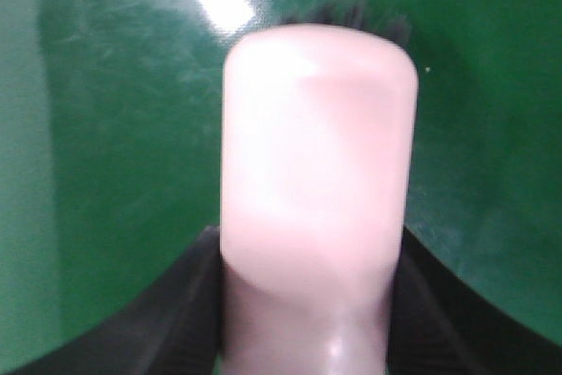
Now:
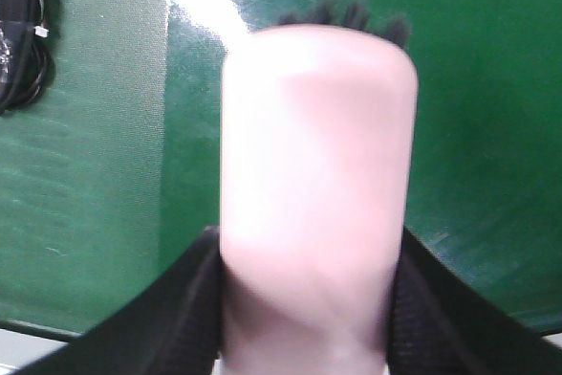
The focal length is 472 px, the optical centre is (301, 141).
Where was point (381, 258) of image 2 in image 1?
moved
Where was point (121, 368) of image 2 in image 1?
on the gripper
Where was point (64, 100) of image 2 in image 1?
out of view
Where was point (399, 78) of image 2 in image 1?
moved
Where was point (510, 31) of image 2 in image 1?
[526, 177]
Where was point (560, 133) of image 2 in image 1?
out of view
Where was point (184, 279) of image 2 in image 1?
on the gripper
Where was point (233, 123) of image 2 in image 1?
moved
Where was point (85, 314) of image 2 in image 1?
out of view
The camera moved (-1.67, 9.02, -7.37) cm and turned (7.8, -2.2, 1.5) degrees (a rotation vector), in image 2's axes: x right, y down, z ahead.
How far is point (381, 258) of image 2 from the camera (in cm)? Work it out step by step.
Same point in image 1: it moved, so can't triangulate
Estimated depth ≈ 10.1 cm
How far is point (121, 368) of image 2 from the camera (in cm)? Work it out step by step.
Same point in image 1: it moves with the camera, so can't triangulate
Estimated depth ≈ 6.3 cm
